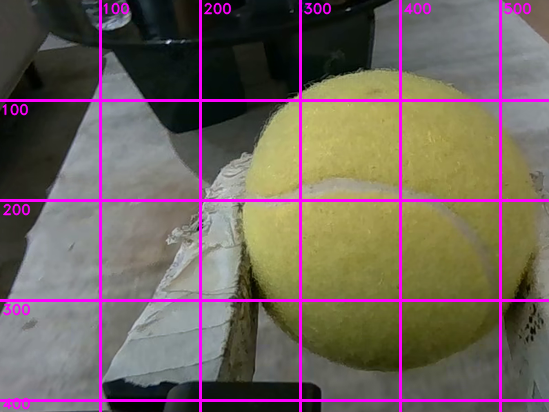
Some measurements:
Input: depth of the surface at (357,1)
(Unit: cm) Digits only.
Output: 75.5
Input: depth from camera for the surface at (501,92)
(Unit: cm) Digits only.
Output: 120.1
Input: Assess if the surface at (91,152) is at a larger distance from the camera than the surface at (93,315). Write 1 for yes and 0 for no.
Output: 1
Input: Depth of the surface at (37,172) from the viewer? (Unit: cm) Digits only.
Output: 131.3
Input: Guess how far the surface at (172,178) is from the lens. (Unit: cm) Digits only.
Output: 119.1
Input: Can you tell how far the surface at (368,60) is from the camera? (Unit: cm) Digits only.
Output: 99.7
